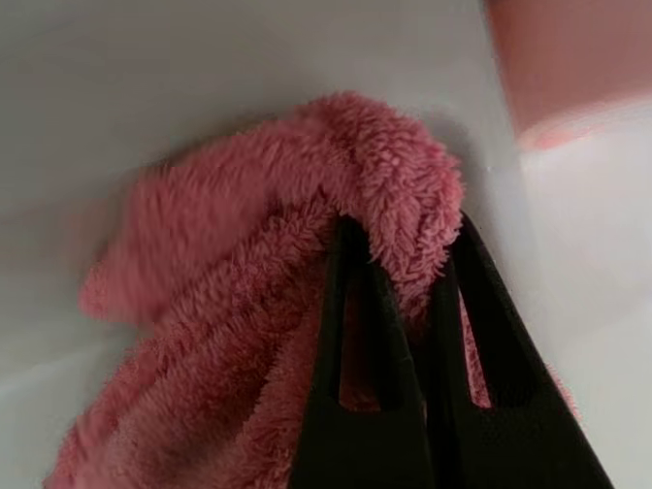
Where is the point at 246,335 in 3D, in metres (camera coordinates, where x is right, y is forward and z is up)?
(-0.017, 0.134, -0.019)

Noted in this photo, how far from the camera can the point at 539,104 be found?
0.527 feet

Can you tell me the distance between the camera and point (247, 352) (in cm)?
13.5

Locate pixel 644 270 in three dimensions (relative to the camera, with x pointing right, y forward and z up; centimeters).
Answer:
(13.4, 25.4, -1.1)

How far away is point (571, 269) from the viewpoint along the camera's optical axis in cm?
23.6

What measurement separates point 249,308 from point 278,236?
0.055ft

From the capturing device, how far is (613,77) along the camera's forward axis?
0.14 meters

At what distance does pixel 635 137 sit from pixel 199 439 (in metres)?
0.21

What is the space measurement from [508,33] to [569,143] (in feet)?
0.30

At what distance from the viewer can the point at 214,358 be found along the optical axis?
0.13m

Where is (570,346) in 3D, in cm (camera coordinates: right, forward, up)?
(9.4, 23.6, -4.0)

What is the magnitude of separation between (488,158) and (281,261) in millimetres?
66

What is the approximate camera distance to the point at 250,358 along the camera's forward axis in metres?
0.14

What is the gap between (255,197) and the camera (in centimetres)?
13.8

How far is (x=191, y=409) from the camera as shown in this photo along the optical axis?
13.4 centimetres

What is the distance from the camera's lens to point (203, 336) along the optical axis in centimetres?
13.8
